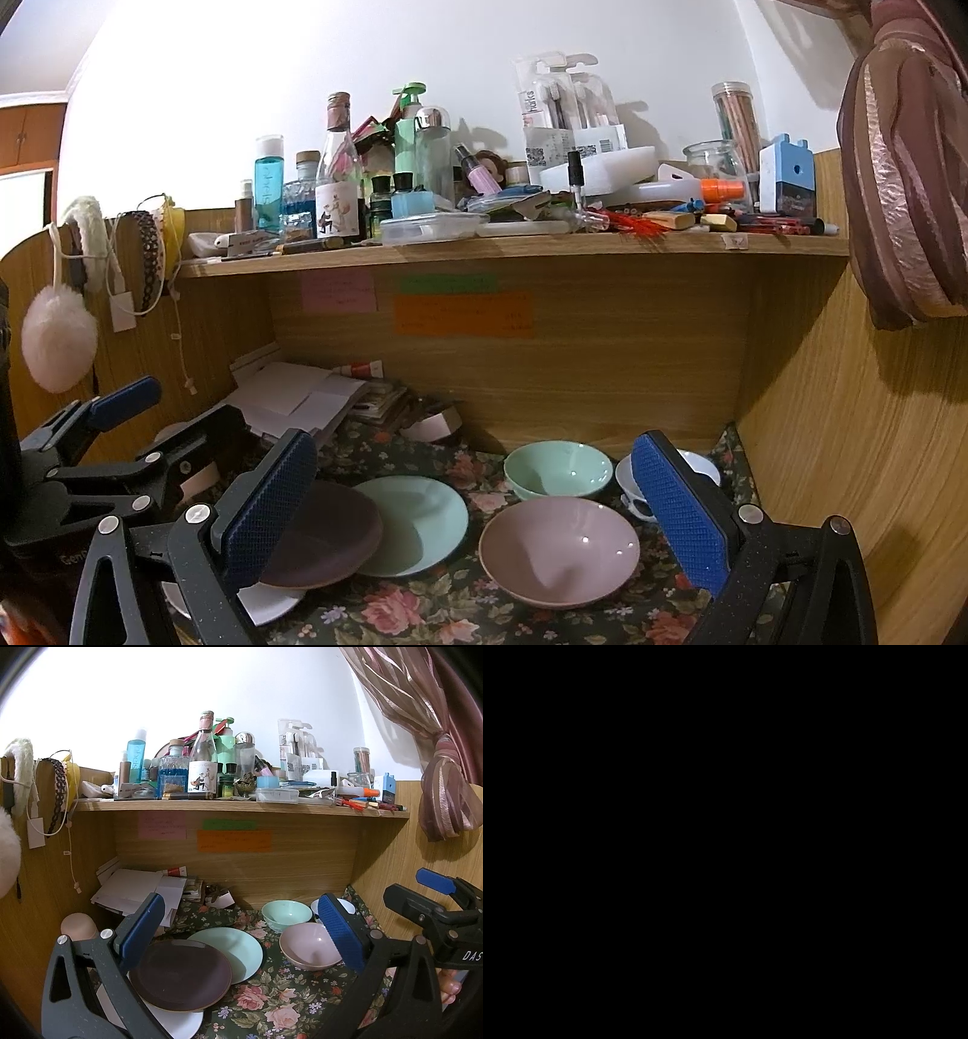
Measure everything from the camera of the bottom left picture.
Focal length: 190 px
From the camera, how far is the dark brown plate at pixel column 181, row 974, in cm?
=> Close to 29.5 cm.
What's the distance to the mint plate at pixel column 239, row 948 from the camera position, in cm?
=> Around 39.2 cm.
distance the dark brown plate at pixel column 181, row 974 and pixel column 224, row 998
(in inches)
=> Close to 4.2 in.
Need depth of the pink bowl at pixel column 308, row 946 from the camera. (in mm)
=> It's roughly 379 mm from the lens.
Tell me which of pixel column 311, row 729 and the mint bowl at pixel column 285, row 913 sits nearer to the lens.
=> Closer: pixel column 311, row 729
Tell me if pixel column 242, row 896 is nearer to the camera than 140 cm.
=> yes
